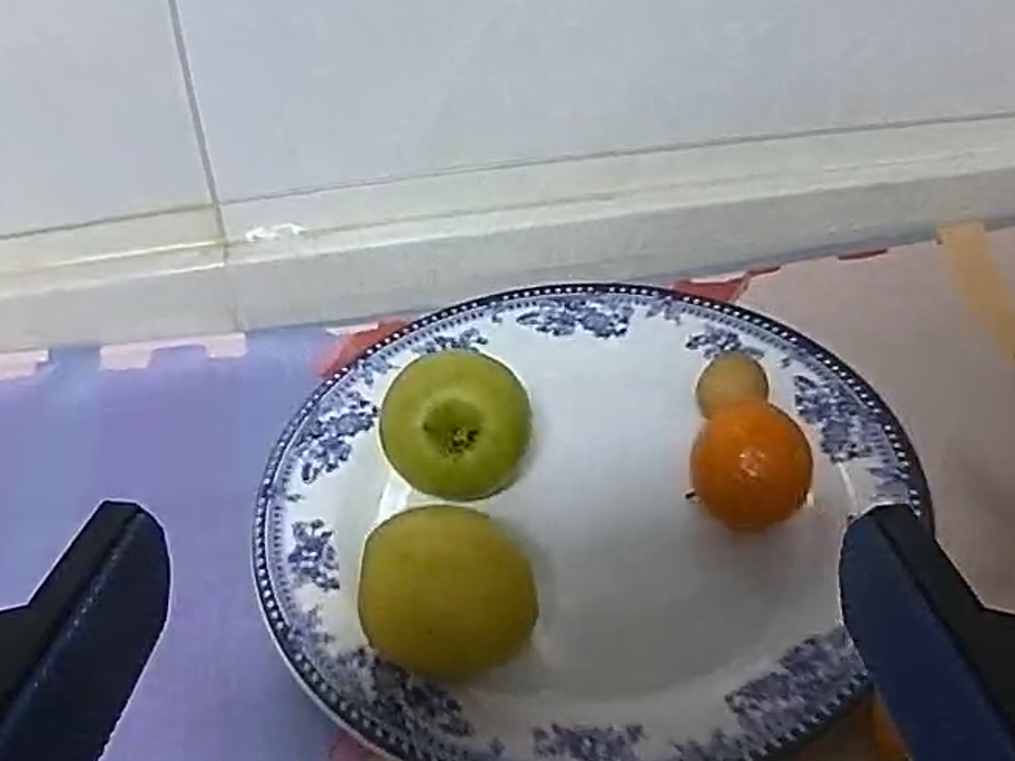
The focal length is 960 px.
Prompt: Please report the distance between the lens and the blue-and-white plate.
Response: Roughly 0.259 m from the viewpoint.

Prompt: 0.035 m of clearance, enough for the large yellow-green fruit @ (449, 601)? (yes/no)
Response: no

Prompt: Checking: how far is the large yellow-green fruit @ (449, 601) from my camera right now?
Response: Maybe 0.238 m.

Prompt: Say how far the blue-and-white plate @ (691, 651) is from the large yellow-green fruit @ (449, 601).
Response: That's roughly 0.076 m.

